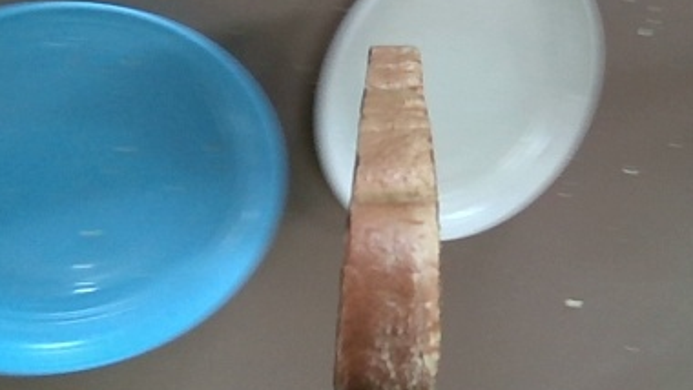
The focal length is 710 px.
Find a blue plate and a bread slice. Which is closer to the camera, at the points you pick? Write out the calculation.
Blue plate: at (64, 168), depth ≈ 34.7 cm
Bread slice: at (389, 305), depth ≈ 12.0 cm
Depths: 12.0 < 34.7
Answer: bread slice
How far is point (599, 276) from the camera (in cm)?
61.0
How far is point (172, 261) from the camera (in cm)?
39.6
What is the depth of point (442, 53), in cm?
42.4
